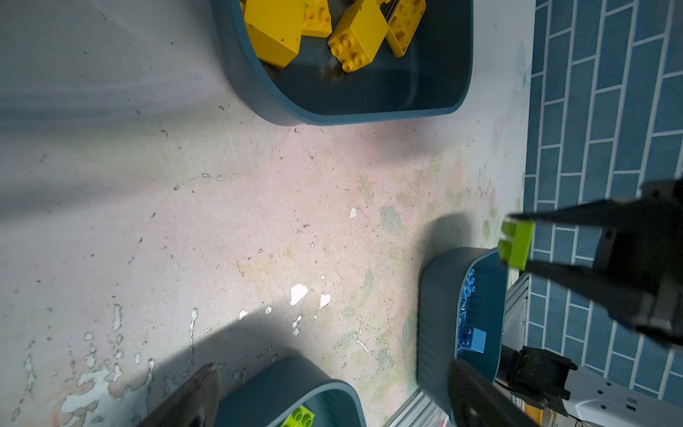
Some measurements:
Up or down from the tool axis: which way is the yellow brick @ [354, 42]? You'd move up.
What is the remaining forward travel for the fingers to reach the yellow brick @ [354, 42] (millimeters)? I'd say 192 mm.
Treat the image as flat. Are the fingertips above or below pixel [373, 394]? The fingertips appear above pixel [373, 394] in the image.
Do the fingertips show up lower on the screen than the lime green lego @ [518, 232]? Yes.
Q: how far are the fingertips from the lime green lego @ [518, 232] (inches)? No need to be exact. Close to 6 in.
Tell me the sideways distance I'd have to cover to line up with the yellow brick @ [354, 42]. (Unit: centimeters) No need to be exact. 2 cm right.
